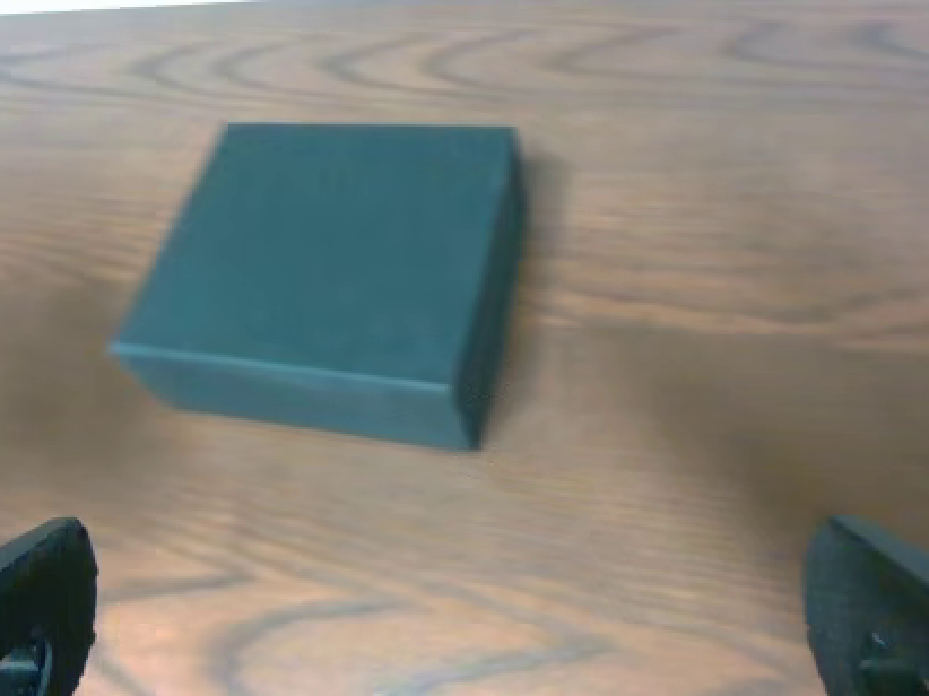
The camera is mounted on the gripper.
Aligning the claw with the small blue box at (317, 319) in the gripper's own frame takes 0.066 metres left and 0.098 metres down.
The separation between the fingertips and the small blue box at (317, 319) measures 0.304 metres.
